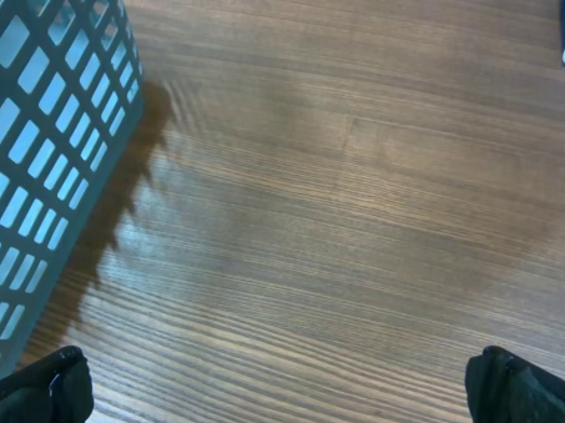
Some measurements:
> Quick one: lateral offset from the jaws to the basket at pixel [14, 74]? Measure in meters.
0.148 left
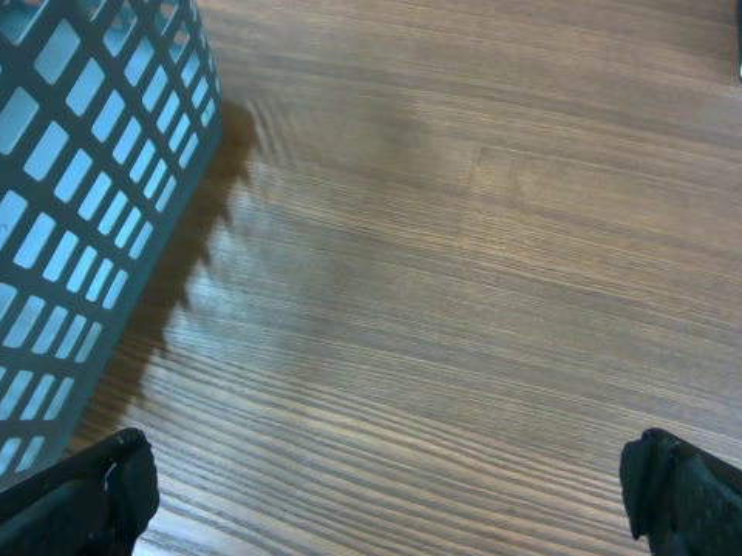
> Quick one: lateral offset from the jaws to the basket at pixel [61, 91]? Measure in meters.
0.148 left
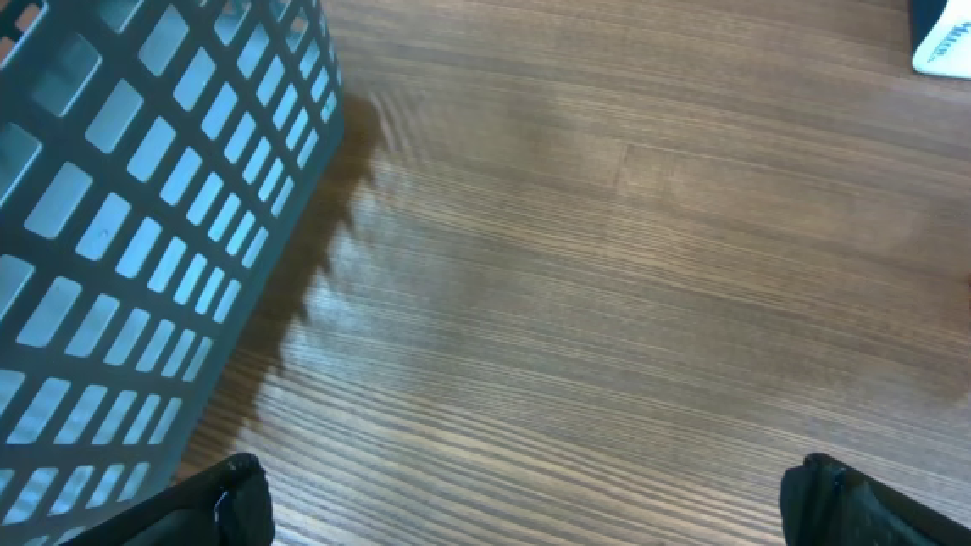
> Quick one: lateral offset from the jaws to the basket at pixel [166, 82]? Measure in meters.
0.148 left
